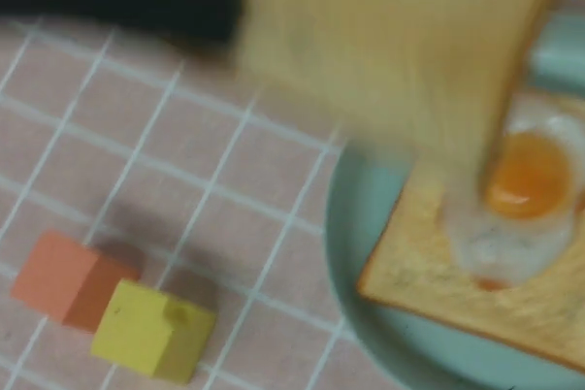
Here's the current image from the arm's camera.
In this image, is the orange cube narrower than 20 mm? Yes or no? No.
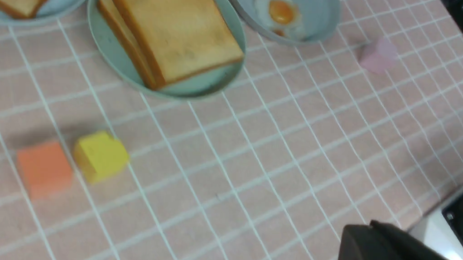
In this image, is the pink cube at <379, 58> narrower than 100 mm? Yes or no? Yes.
